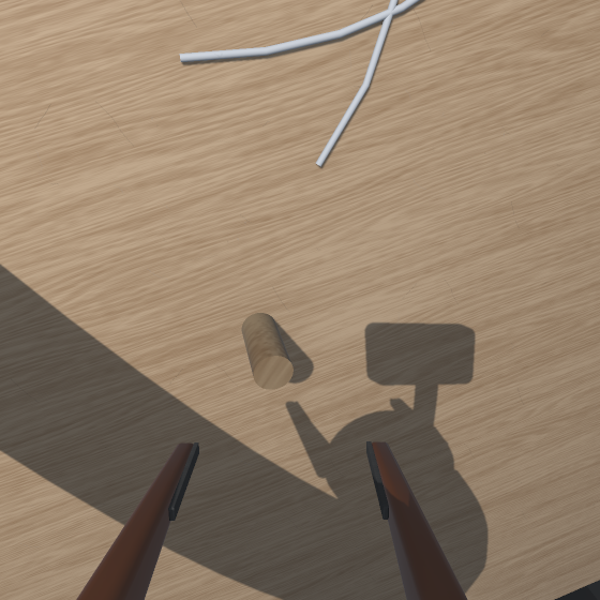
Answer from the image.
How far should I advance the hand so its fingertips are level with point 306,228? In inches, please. approximately 5.5 in
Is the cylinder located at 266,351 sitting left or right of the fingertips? left
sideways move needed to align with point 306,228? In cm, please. 1.1 cm to the right
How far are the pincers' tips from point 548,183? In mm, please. approximately 264 mm
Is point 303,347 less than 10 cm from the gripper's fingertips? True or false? false
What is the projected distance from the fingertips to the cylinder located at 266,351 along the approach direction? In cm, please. approximately 10.1 cm
